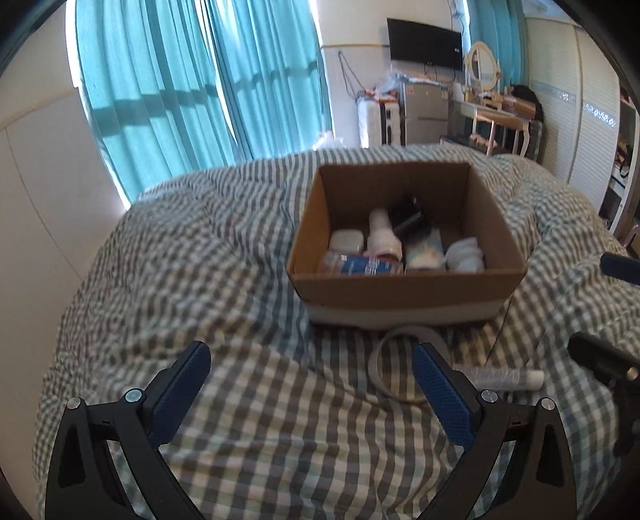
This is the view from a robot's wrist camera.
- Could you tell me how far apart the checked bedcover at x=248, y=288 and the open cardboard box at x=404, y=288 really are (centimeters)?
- 18.7 cm
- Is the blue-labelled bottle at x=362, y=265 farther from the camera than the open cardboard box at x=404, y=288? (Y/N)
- Y
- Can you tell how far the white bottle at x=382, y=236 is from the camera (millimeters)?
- 291 mm
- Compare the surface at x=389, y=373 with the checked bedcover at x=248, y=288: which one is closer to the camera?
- the surface at x=389, y=373
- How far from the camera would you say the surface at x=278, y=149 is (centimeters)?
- 216.1 cm
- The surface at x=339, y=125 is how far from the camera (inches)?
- 76.3 in
